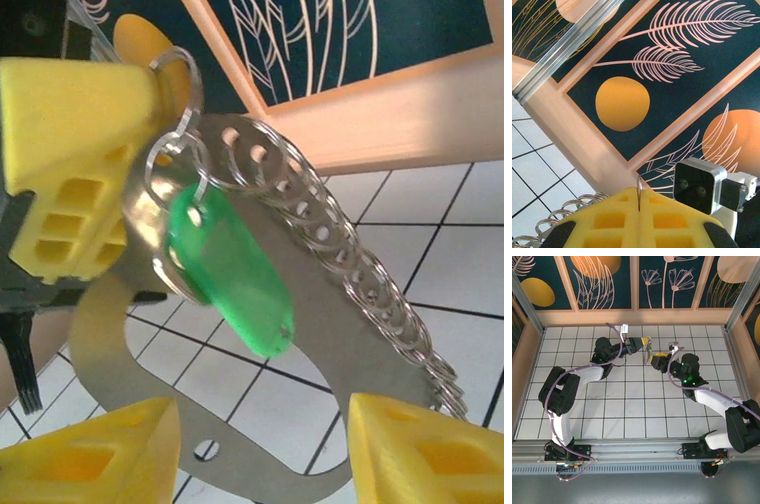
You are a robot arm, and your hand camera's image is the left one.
How much is the width of the green key at (233, 271) (millimetres)? Tell me briefly.
roughly 18 mm

What is the maximum extent of the green key at (233, 271) (millimetres)? Tell me briefly.
Maybe 48 mm.

